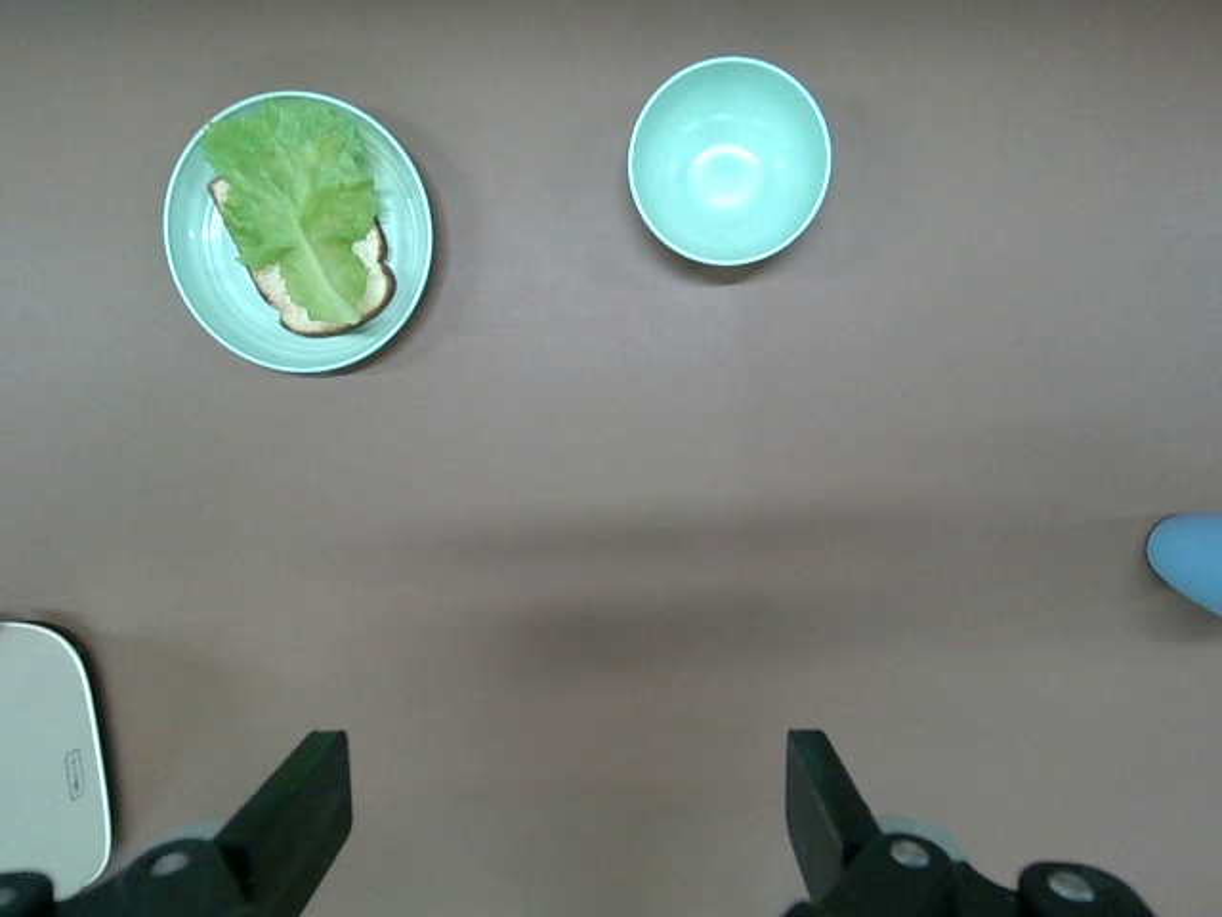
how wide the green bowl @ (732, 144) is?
135 mm

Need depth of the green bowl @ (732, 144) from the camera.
527 mm

